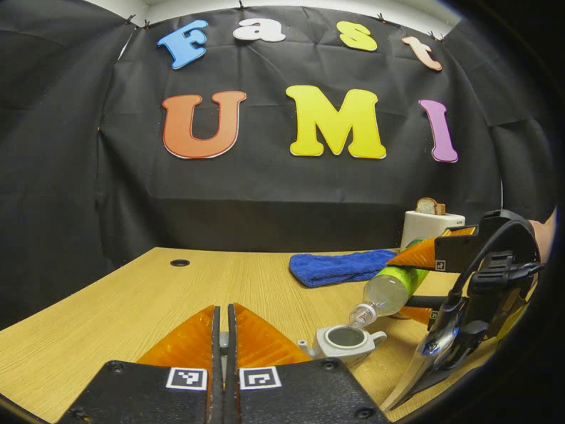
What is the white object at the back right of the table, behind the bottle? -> A toaster with bread in it
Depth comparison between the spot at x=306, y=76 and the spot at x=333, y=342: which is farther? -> the spot at x=306, y=76
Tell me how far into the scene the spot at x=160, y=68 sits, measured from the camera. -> 661 mm
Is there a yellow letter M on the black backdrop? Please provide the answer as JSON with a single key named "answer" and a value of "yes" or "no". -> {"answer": "yes"}
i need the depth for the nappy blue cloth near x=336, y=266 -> 494 mm
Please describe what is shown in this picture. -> The picture shows a wooden table with two grippers, a plastic bottle held by one of them over a small light-coloured cup-like object, a folded cloth and a toaster with bread, in front of a black backdrop decorated with colourful letters.
